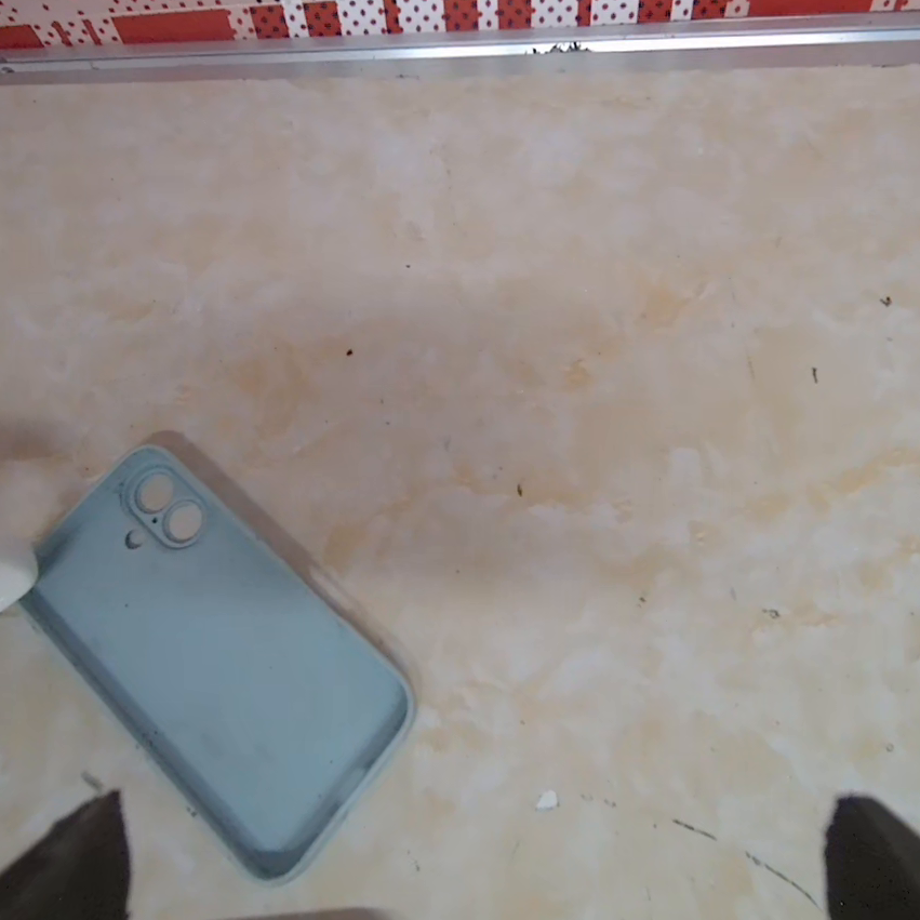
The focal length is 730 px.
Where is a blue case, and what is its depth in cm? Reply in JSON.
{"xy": [248, 688], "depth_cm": 25.9}
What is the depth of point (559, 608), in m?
0.267
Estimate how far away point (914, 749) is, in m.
0.242
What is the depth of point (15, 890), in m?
0.075
